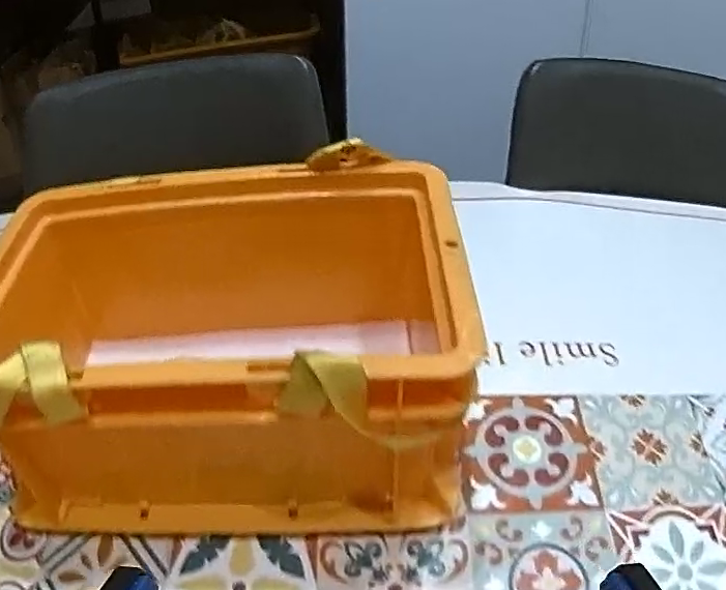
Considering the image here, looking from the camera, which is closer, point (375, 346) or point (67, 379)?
point (67, 379)

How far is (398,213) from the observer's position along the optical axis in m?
0.425

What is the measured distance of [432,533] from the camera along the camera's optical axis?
365mm

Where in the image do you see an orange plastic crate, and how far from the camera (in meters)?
(213, 463), 0.329 meters

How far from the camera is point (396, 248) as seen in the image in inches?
17.45

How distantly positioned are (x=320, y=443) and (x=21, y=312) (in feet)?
0.720

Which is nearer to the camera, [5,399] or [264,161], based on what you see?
[5,399]

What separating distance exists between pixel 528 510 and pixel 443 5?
0.809m

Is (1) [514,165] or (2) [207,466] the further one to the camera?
(1) [514,165]

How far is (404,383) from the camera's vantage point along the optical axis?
281 millimetres

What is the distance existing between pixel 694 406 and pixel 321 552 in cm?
30.2

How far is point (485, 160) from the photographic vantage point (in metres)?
1.104

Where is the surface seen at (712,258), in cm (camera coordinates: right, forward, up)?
(35.8, 59.2, 5.0)

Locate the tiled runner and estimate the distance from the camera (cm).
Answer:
[577,550], 35.2 cm

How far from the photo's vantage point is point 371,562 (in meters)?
0.351

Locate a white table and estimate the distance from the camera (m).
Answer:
(680, 272), 0.571 m

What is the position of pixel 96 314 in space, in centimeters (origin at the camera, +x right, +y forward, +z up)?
(-20.7, 46.8, -0.9)

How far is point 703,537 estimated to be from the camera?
1.160 feet

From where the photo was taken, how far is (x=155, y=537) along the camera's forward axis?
36.5 centimetres

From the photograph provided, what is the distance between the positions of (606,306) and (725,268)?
0.171 meters
